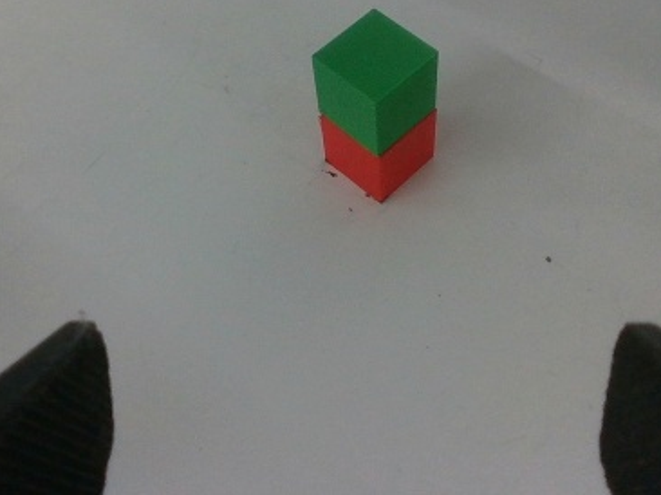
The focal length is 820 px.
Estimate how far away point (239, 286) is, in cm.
48.4
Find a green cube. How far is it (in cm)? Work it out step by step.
Position in the image: (376, 67)
Opposite edges: (334, 122), (417, 38)
Size in the image = √((417 - 334)² + (122 - 38)²) = 118 px
Physical size ≈ 6.8 cm
Depth = focal length · physical size / size in the image = 820 · 6.8 / 118 = 47.3 cm
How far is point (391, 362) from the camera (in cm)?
45.1
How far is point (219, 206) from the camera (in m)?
0.515
